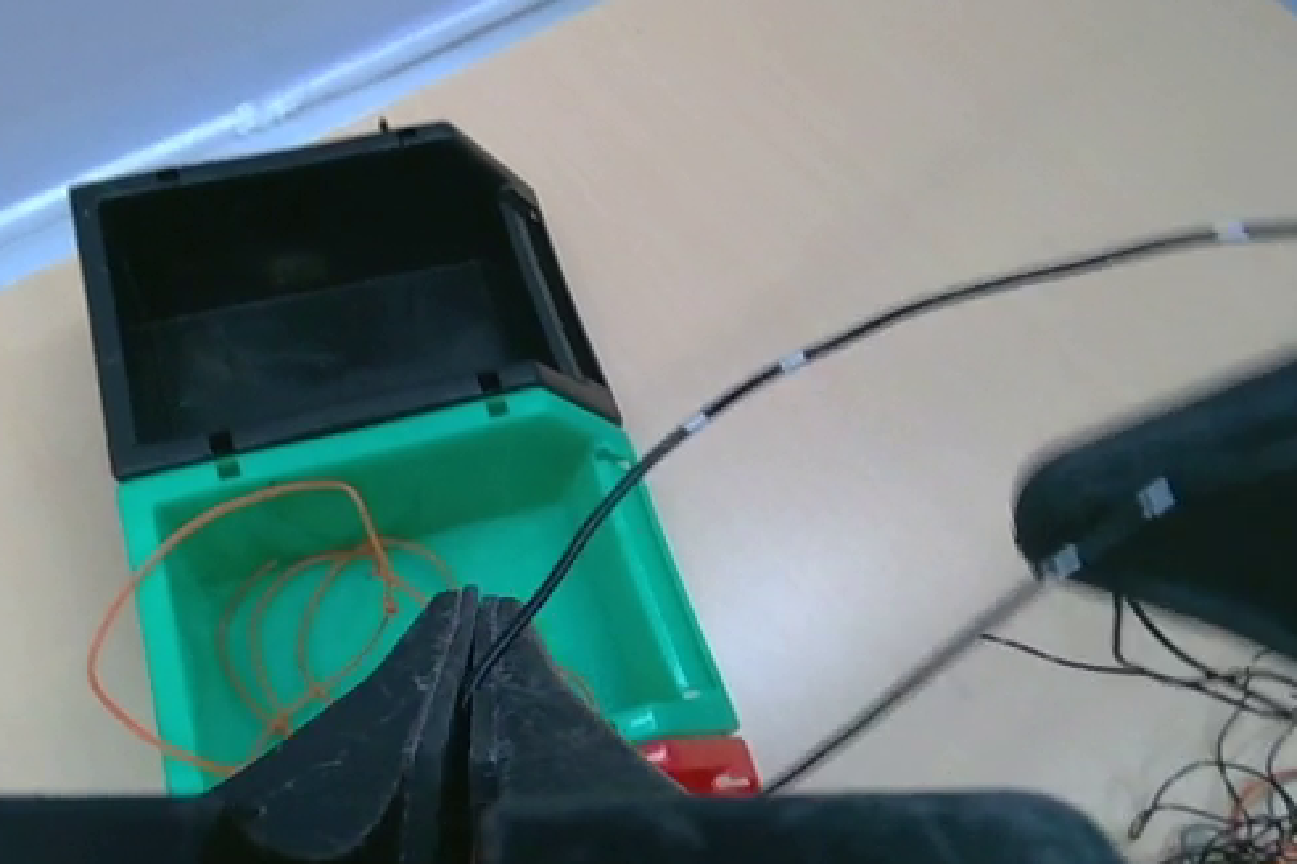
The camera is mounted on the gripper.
1. In the real world, how long is the black bin, in centimetres?
18.0 cm.
2. Give me the range from the camera to the black bin. Use centimetres.
44.1 cm.
